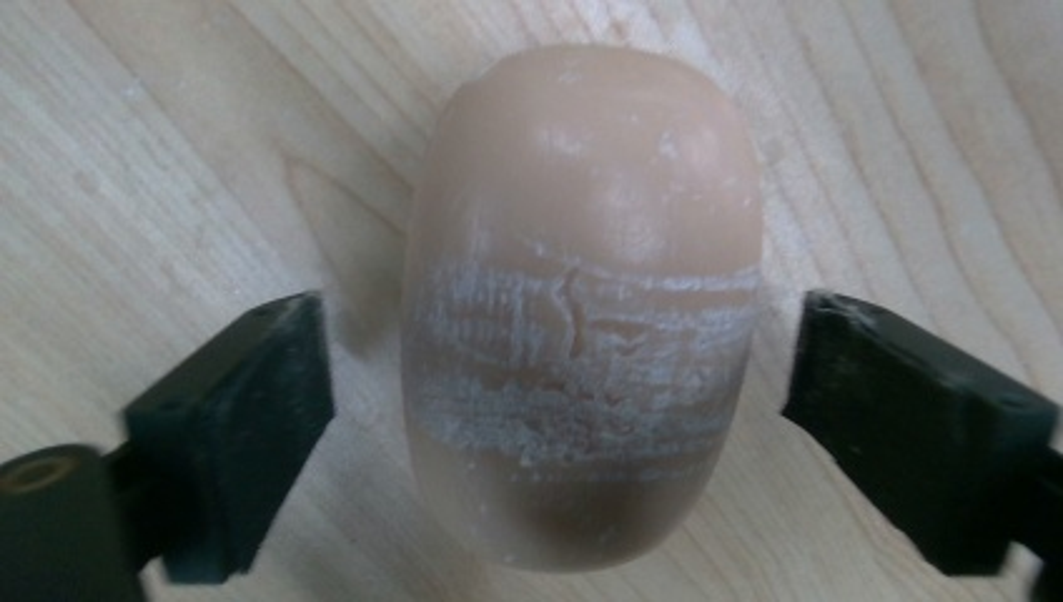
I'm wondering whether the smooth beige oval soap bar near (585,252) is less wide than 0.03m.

no

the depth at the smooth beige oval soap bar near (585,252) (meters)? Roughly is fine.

0.06m

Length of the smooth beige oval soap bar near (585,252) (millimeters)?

73mm

